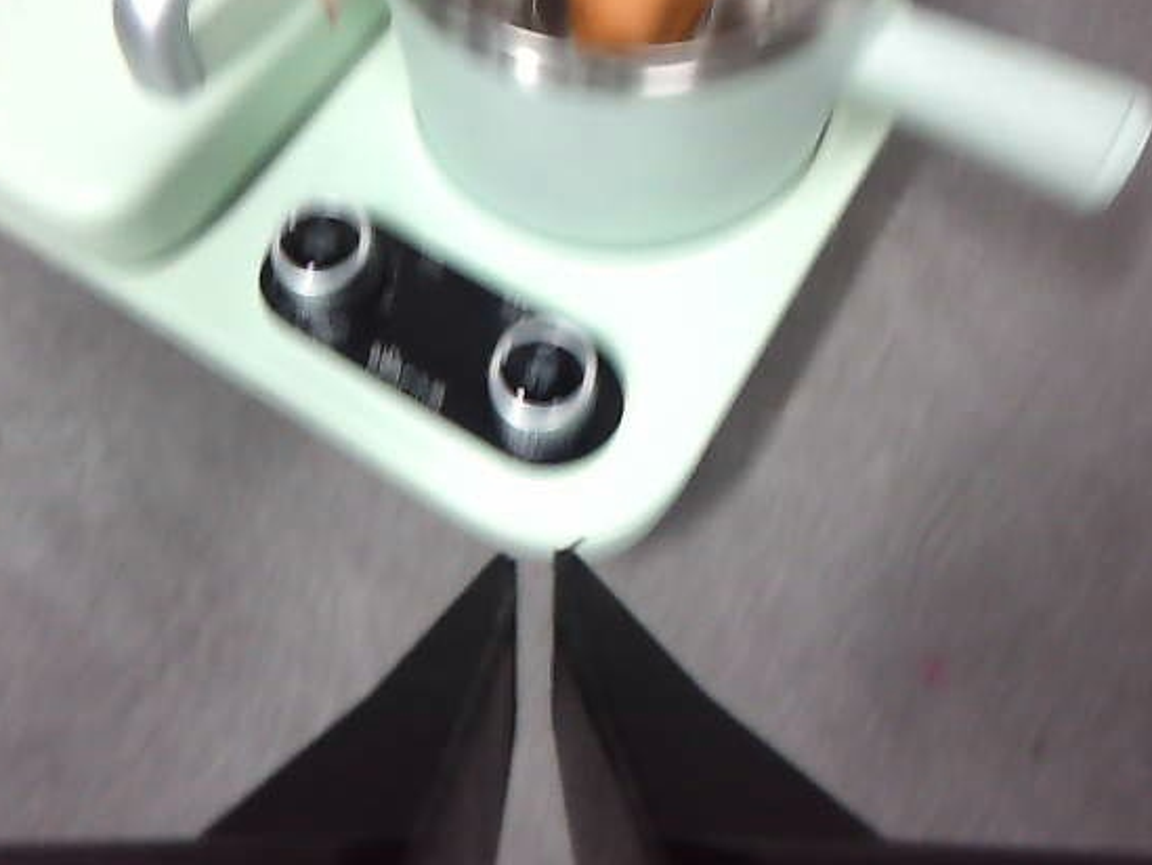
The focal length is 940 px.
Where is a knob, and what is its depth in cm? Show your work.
Pixel: (544, 362)
Edges: (542, 318), (542, 458)
Apparent span = 458 - 318 = 140 px
Physical span ≈ 4.3 cm
Depth = focal length · physical span / apparent span = 940 · 4.3 / 140 = 28.9 cm
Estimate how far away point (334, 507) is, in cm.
34.7
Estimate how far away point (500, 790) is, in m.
0.107
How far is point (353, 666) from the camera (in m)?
0.322
